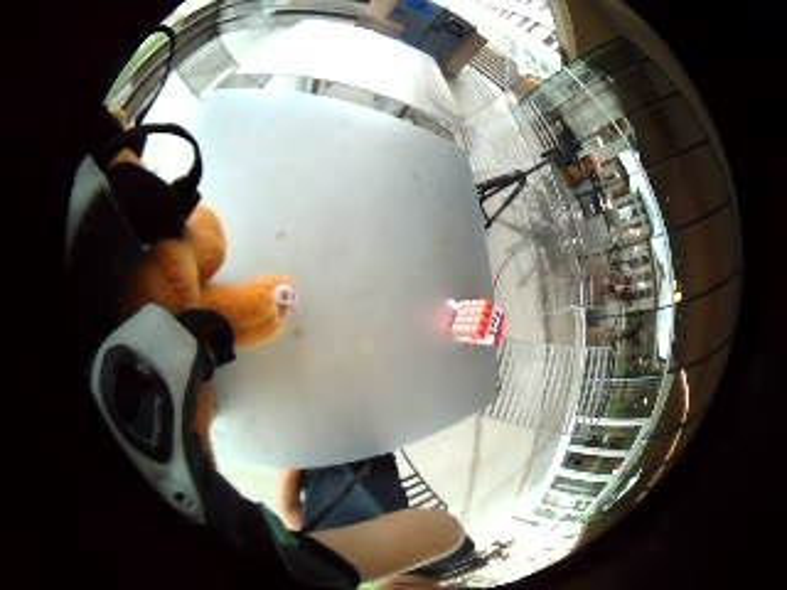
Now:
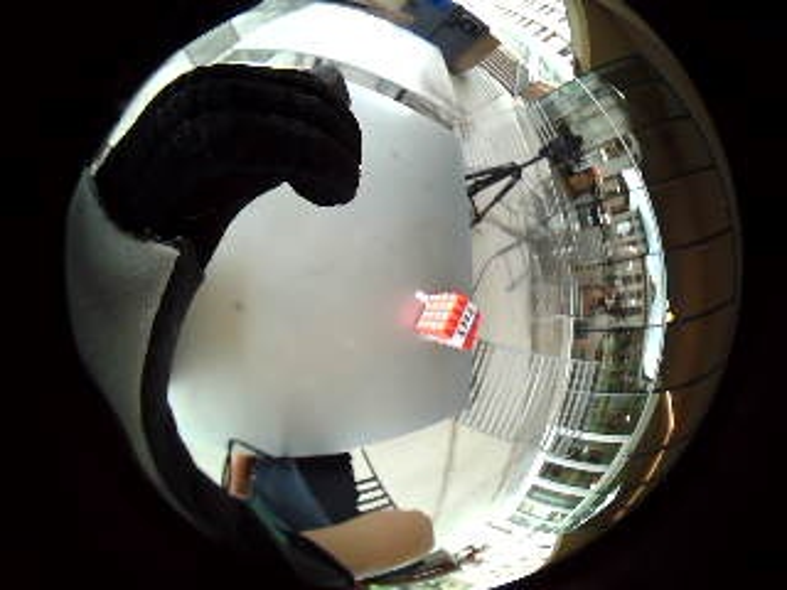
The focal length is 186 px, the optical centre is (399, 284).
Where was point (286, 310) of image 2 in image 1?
[341, 332]
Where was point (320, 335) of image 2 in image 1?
[372, 350]
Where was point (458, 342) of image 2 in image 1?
[490, 341]
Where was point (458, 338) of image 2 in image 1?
[490, 337]
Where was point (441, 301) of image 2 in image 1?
[471, 306]
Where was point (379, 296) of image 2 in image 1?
[418, 309]
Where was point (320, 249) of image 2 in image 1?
[365, 274]
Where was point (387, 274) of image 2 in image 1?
[422, 289]
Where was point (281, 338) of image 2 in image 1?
[339, 356]
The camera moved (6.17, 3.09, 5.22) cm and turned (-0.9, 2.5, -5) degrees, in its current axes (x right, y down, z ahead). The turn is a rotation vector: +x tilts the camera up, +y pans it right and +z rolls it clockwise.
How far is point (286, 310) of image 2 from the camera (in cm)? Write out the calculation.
Match in image 1: (341, 332)
Lens distortion: too large to triangulate
Depth ≈ 29.1 cm
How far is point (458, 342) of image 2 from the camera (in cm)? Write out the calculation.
Match in image 1: (490, 341)
Lens distortion: too large to triangulate
Depth ≈ 36.9 cm
